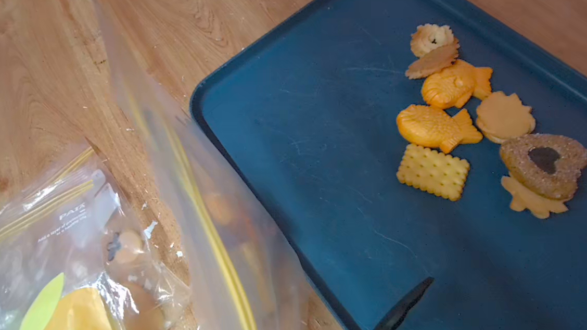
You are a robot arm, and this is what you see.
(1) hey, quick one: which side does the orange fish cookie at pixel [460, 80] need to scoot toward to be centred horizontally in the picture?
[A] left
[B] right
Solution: A
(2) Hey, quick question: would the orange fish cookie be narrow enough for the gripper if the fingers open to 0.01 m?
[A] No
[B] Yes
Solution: A
